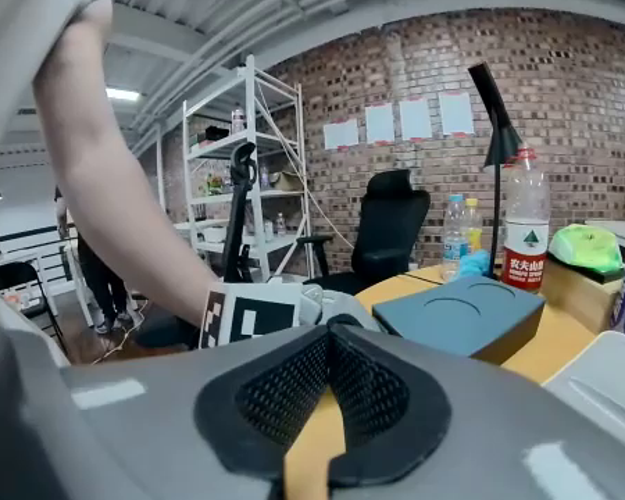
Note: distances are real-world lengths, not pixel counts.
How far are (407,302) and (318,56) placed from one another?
6.483 feet

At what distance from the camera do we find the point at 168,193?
2.956 m

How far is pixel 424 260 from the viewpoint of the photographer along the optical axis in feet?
4.567

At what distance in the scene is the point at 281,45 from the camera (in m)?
1.443

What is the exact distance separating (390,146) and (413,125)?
0.688 feet

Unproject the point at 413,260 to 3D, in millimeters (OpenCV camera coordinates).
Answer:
(730, 86, 1434)

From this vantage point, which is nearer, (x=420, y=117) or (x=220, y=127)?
(x=420, y=117)

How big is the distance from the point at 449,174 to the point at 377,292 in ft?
3.765

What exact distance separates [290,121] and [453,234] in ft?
5.416

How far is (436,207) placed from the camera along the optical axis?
49.25 inches

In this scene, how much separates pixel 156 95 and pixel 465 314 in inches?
134.67

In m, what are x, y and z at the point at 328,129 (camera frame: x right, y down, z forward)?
(0.116, -0.939, 1.481)

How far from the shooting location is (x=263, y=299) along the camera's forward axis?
144 millimetres

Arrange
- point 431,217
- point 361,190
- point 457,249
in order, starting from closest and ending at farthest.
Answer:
1. point 457,249
2. point 431,217
3. point 361,190

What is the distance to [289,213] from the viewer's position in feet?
6.003

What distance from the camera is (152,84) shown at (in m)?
2.023

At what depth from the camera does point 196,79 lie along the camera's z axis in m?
1.770

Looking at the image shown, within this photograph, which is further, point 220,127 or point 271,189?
point 220,127

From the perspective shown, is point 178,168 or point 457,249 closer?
point 457,249

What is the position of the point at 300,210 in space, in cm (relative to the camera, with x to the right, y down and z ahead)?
(-10.3, -33.7, 177.2)

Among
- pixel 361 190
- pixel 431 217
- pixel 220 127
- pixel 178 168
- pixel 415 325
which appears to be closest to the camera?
pixel 415 325

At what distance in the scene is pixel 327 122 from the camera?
1471 millimetres

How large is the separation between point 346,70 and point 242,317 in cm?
183.6
